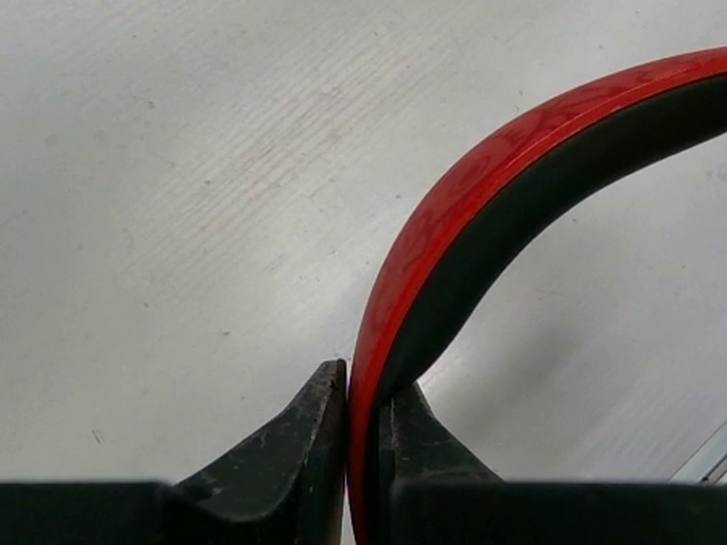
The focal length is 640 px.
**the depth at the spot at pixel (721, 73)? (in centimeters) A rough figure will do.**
11 centimeters

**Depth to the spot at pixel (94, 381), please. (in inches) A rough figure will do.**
10 inches

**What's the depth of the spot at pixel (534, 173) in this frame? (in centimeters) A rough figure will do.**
11 centimeters

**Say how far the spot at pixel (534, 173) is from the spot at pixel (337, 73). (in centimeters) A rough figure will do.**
19 centimeters

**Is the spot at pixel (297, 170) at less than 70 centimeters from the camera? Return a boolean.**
true

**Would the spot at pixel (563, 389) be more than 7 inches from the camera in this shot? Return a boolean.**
true

